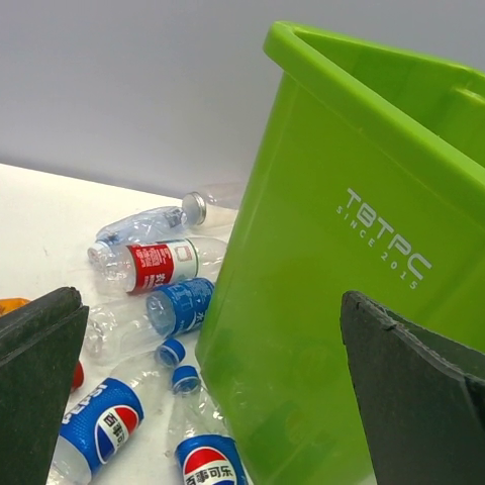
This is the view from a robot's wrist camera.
**How much further along its pointing direction must the tool tip go to reach the level of the bin at column 440, row 199, in inches? Round it. Answer in JSON.**
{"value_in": 3}

**How far past the fingertips, in the pointing direction, is the slanting bottle at column 133, row 322, in inches? Round it. Answer in JSON.**
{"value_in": 7}

**Estimate depth: the Pepsi bottle at column 100, row 423. Give it in inches. Round it. Answer in JSON.**
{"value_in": 15}

**Align with the Pepsi bottle at column 100, row 423: left or right? Answer in JSON.**
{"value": "left"}

**To get my fingers lined up with the slanting bottle at column 133, row 322, which way and how far do I move sideways, in inches? Round it. Answer in JSON. Positive means right.**
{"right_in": -4}

**How much left-right adjustment before the fingers are lined up with the bin at column 440, row 199, in inches? Round it. Answer in JSON. Positive means right.**
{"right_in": 5}

